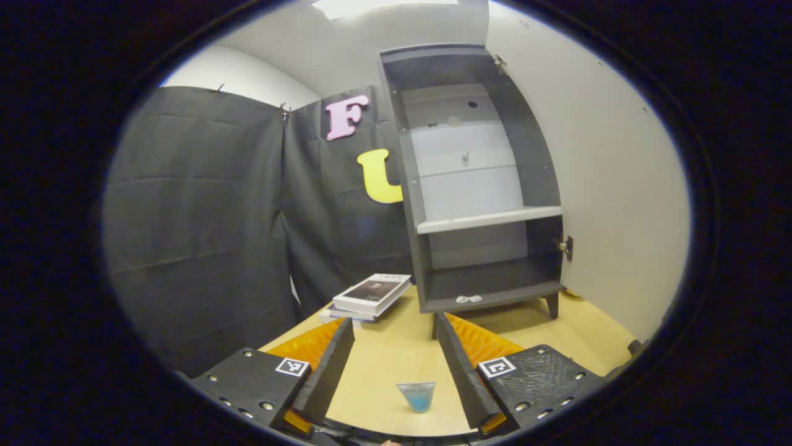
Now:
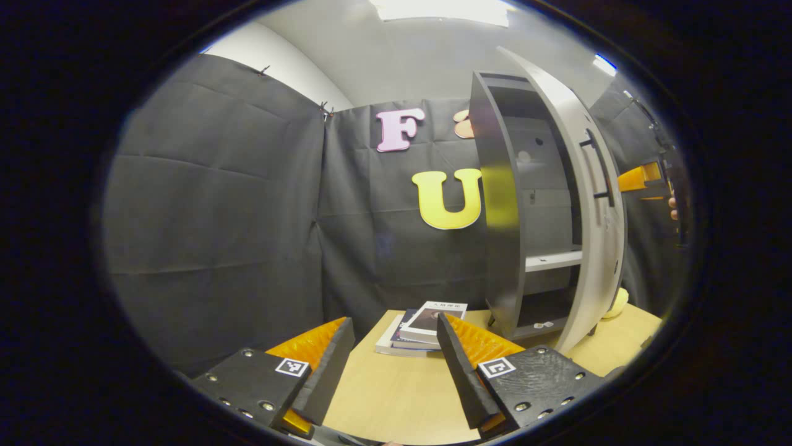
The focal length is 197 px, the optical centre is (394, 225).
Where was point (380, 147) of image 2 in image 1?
[329, 136]
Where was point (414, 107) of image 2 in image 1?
[359, 94]
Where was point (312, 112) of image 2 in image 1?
[271, 115]
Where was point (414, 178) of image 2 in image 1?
[359, 159]
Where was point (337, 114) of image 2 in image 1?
[294, 112]
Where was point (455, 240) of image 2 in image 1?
[400, 211]
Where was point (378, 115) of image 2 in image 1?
[327, 107]
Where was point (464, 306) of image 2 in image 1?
[406, 277]
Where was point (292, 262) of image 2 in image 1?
[261, 248]
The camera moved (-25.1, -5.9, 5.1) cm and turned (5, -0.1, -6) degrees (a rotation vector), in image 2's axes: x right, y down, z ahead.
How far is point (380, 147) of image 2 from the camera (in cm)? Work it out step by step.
Match in image 1: (329, 136)
Lens distortion: too large to triangulate
Depth by eye ≈ 103.8 cm
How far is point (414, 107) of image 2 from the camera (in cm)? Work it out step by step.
Match in image 1: (359, 94)
Lens distortion: too large to triangulate
Depth by eye ≈ 103.1 cm
